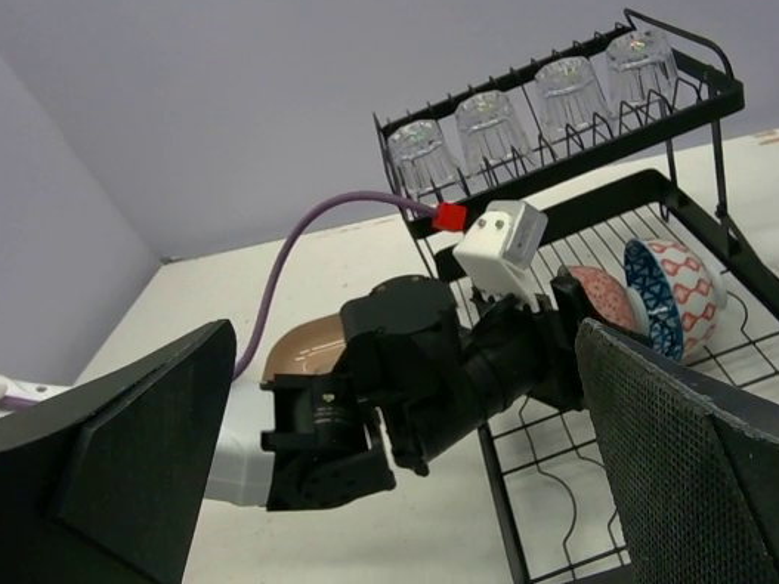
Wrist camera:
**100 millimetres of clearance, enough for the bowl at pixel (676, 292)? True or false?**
true

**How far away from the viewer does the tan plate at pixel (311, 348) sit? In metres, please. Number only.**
0.731

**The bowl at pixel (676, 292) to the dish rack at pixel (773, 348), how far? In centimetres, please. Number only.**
11.8

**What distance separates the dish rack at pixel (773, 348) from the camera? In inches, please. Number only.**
19.4

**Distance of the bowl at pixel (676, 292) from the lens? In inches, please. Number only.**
18.1

